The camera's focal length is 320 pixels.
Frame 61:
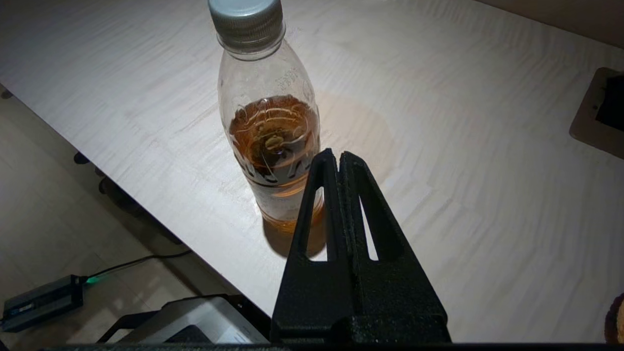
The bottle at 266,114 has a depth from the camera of 19.5 cm.
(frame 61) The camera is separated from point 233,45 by 16.3 cm.
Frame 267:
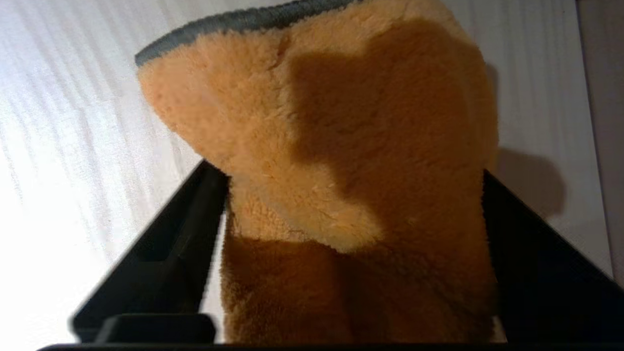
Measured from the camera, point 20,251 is 17.8 cm away.
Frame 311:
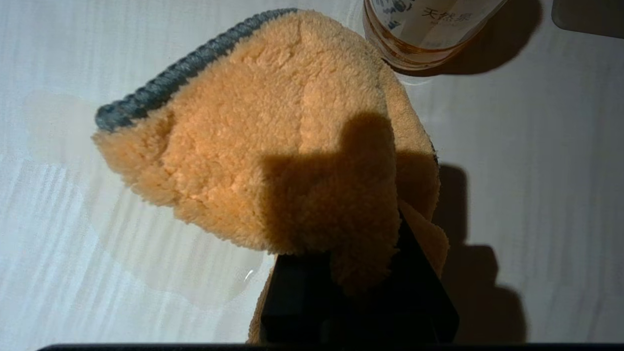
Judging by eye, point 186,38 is 21.4 cm from the camera.
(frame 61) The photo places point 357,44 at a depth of 45.8 cm.
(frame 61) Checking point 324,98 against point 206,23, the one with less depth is point 324,98.
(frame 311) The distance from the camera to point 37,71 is 22.3 cm.
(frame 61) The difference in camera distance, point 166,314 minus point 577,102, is 43.0 cm.
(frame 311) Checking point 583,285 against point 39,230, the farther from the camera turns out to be point 39,230.
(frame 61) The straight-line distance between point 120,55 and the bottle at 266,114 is 42.3 cm.
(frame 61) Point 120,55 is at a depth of 49.0 cm.
